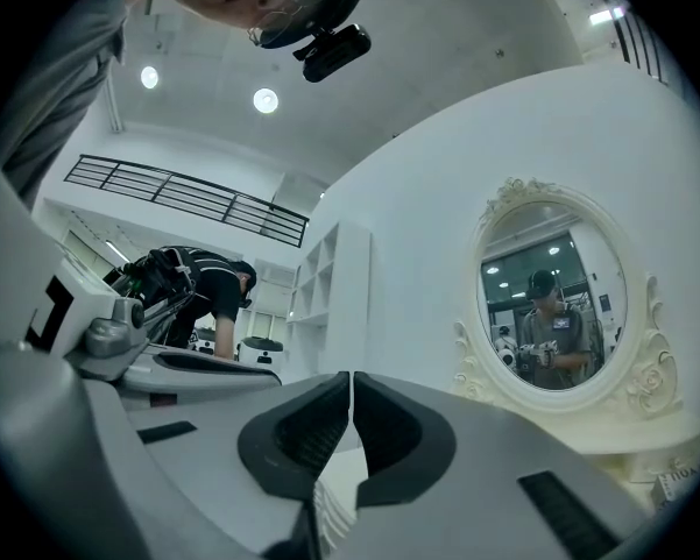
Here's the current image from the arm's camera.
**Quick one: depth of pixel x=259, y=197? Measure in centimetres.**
roughly 329.2 cm

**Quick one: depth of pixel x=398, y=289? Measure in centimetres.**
roughly 84.9 cm

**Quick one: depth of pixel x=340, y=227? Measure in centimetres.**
roughly 109.3 cm

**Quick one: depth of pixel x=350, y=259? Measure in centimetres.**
roughly 105.2 cm

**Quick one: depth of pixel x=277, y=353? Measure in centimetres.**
roughly 181.4 cm

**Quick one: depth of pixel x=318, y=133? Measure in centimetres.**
roughly 333.5 cm

